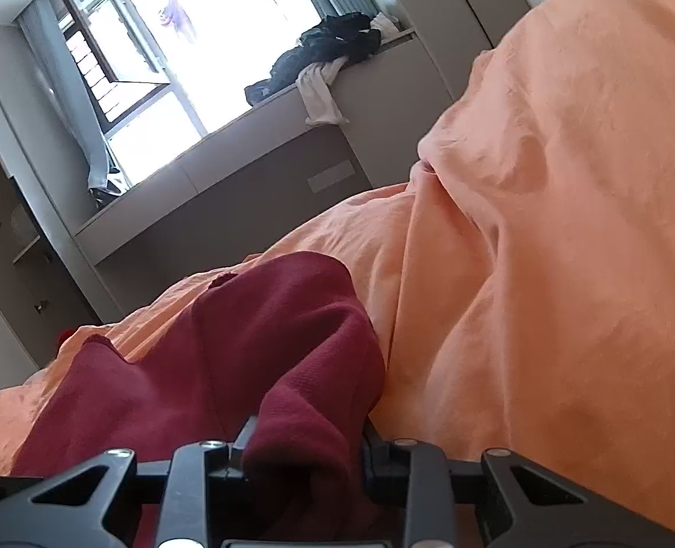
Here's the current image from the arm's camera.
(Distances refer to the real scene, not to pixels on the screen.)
How far does point 243,120 sit from point 280,17?
=> ~2.9 ft
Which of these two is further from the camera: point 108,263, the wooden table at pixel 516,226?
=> I can't tell, because I don't see any wooden table.
The hanging white cloth at pixel 320,92: less than 3 ft from camera? Answer yes or no.
=> no
Pick the farther one: point 140,291 or point 103,295.
=> point 140,291
